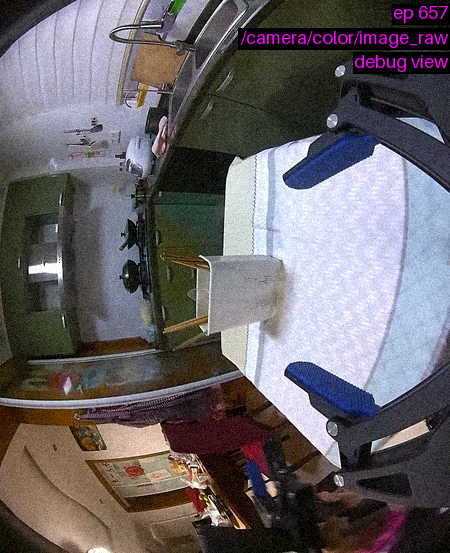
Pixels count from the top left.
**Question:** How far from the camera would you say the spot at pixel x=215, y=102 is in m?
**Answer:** approximately 0.621 metres

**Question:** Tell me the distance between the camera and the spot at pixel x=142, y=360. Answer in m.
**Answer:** approximately 1.543 metres

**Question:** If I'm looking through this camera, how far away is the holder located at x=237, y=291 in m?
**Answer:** approximately 0.383 metres

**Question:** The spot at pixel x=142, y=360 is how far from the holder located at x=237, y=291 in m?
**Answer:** approximately 1.512 metres

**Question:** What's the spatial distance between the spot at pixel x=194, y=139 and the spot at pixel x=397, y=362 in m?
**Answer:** approximately 1.125 metres

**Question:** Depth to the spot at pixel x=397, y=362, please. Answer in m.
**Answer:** approximately 0.208 metres

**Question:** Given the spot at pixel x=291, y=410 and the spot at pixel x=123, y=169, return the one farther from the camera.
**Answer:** the spot at pixel x=123, y=169

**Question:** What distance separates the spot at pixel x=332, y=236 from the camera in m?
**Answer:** approximately 0.305 metres

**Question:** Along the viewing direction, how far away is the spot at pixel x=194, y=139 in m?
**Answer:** approximately 0.885 metres

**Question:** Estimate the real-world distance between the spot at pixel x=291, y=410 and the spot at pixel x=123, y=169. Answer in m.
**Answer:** approximately 2.200 metres

